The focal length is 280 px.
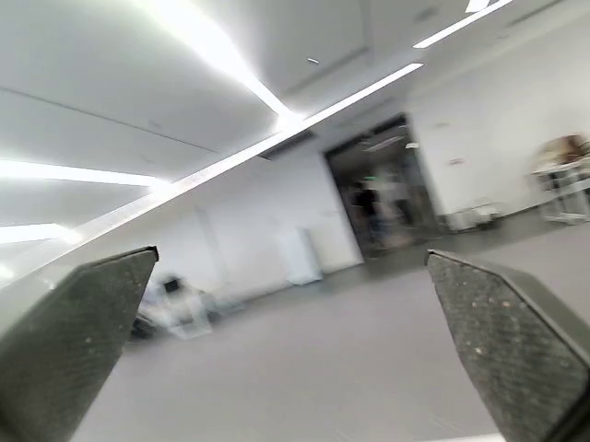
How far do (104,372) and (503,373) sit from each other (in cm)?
9.3

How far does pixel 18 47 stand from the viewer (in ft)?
5.053

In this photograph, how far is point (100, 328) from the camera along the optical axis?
2.71 inches

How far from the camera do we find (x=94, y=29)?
1.636 meters

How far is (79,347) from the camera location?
0.208 feet

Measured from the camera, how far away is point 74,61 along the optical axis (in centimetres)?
178.3

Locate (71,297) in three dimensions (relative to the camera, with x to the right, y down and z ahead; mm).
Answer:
(-49, 13, 61)

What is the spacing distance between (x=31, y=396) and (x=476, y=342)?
0.097 metres

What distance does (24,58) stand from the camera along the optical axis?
1620mm

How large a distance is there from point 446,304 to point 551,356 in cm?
3.5

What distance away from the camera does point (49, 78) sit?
5.982ft

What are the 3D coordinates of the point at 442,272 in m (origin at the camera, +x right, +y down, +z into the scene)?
(0.045, 0.011, 0.085)

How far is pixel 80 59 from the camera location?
1.786 metres

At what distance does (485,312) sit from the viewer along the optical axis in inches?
2.54

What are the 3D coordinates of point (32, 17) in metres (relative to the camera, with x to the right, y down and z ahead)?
(-1.386, -1.164, 1.425)
